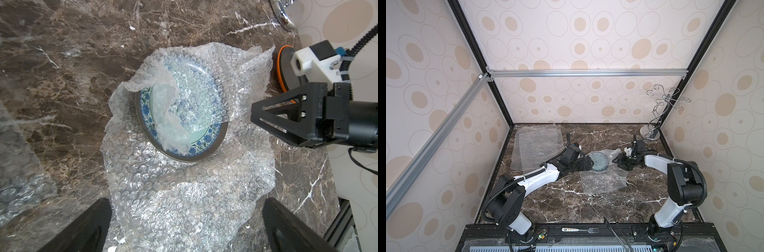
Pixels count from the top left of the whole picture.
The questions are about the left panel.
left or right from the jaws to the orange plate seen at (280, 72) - right
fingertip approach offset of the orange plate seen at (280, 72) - 12 inches
